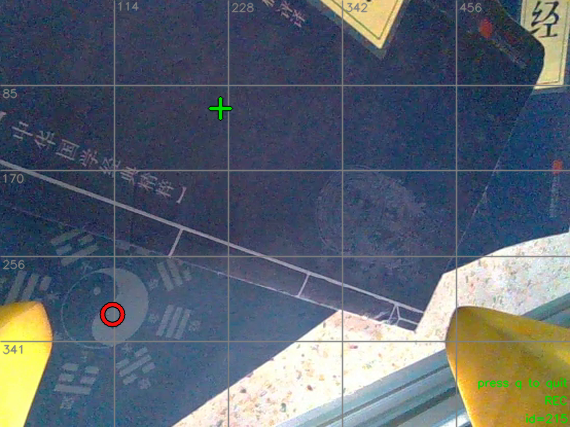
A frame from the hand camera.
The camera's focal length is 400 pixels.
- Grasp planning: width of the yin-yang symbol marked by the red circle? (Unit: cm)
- 2.4 centimetres
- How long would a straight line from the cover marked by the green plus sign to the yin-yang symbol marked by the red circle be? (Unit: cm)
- 6.6 centimetres
